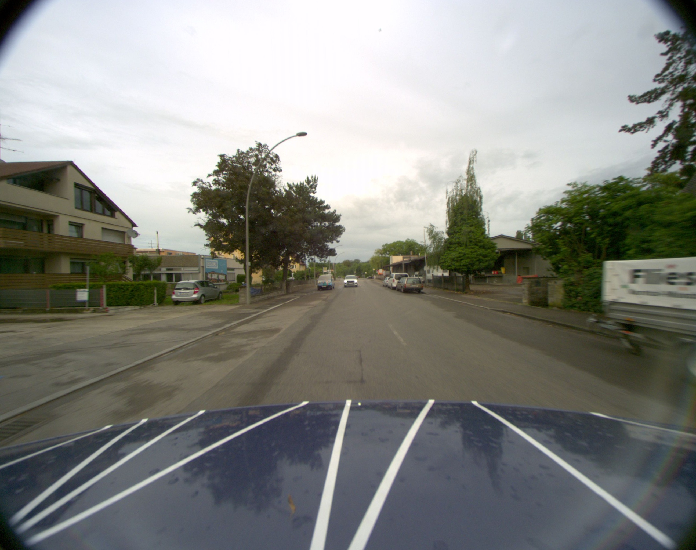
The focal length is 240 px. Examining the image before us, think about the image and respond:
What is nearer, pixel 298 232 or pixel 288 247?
pixel 298 232

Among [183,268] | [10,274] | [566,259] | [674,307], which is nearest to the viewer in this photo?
[674,307]

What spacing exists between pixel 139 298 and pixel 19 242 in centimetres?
755

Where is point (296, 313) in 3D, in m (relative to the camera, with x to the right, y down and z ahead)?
(-2.48, 1.68, 11.58)

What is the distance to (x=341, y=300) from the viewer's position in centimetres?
1625

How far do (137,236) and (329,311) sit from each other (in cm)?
2185

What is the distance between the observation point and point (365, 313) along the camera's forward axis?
1097 cm

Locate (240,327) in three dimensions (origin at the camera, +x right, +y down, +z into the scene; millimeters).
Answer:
(-3910, 1785, 8807)

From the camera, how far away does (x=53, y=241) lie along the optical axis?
57.3ft

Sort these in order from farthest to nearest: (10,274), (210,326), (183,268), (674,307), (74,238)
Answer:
(183,268) → (74,238) → (10,274) → (210,326) → (674,307)

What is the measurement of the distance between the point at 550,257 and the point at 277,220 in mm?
16251

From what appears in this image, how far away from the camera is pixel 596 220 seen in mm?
10745

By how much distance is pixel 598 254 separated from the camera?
11261 mm

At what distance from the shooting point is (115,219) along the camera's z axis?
21.1 m

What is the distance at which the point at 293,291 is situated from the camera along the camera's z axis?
24911mm

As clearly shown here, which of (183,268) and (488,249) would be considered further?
(183,268)

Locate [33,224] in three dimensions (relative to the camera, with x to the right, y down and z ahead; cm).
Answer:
(-2183, -367, 1690)

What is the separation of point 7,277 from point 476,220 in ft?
99.5

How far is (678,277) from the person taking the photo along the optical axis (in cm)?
342

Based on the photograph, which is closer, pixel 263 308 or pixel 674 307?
pixel 674 307

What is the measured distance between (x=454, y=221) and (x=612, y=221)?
10446 millimetres

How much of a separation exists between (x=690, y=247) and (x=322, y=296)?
17.7m

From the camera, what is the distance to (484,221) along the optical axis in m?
18.9
